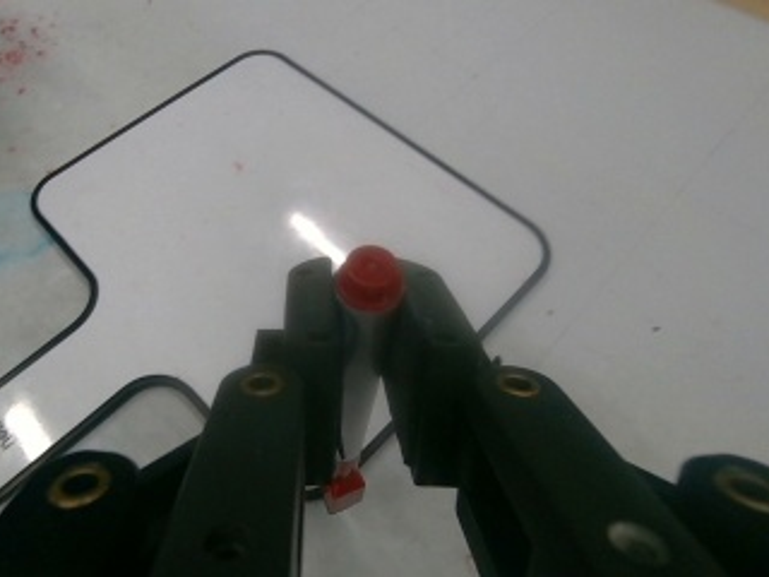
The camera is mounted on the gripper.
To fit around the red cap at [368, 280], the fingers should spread 1.1 centimeters.
